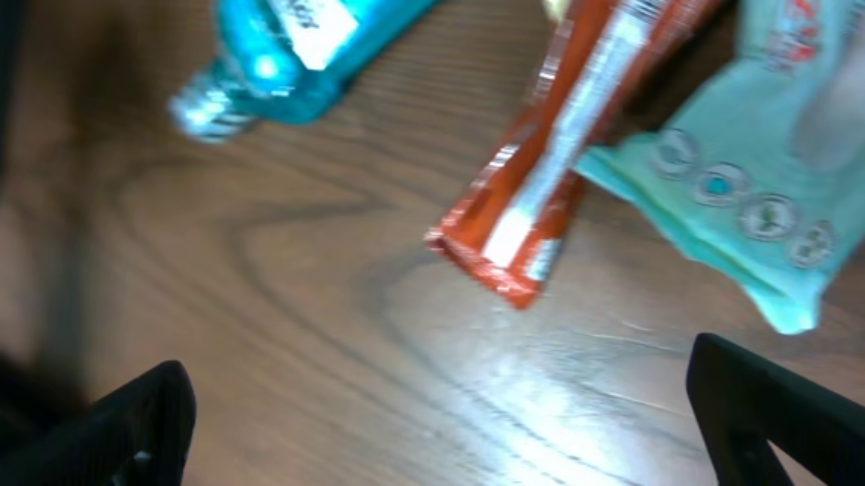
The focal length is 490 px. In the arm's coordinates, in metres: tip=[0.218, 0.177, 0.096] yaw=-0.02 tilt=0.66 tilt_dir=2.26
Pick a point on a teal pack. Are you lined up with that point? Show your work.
Teal pack: at (767, 180)
Where the gripper would land if lowered vertically: (552, 314)
Error right in the picture: about 0.066 m
Error up in the picture: about 0.044 m
Picture right, in the arm's axes = (cos(yaw), sin(yaw)) = (cos(-0.02), sin(-0.02)) = (1.000, -0.020)
Picture up, in the arm's axes = (-sin(yaw), cos(yaw)) = (0.020, 1.000)
Move = error right * picture right + error up * picture up = 0.066 * (1.000, -0.020) + 0.044 * (0.020, 1.000) = (0.067, 0.043) m
Goal = tip + move = (0.218, 0.177) + (0.067, 0.043) = (0.285, 0.220) m
Distance to move = sqrt(0.067^2 + 0.043^2) = 0.080 m
Lined up (within 0.02 m)? 0.080 >= 0.02, so no
